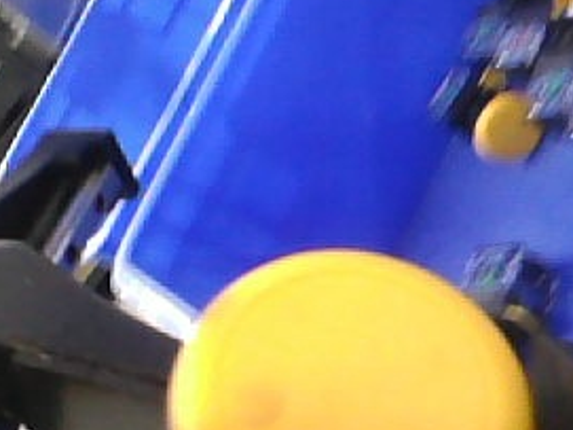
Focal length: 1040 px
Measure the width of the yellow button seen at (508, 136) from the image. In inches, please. 1.4
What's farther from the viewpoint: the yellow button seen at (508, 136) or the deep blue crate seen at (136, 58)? deep blue crate
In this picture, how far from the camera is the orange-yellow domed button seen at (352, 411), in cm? 10.5
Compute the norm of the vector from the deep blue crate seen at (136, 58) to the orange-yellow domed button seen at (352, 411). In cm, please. 93.3
